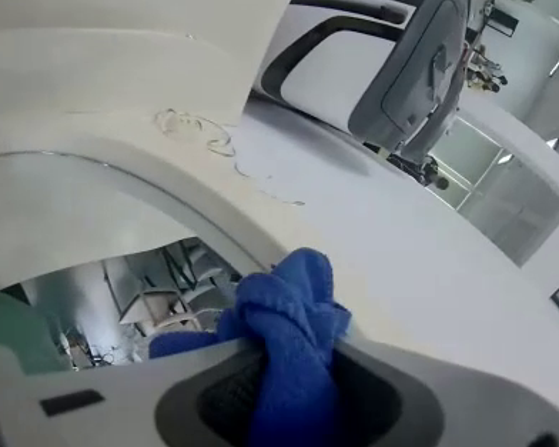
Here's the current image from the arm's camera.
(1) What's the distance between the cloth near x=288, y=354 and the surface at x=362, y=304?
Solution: 3.7 in
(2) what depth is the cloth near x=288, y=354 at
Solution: 3.1 in
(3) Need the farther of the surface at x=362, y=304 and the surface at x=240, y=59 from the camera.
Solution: the surface at x=240, y=59
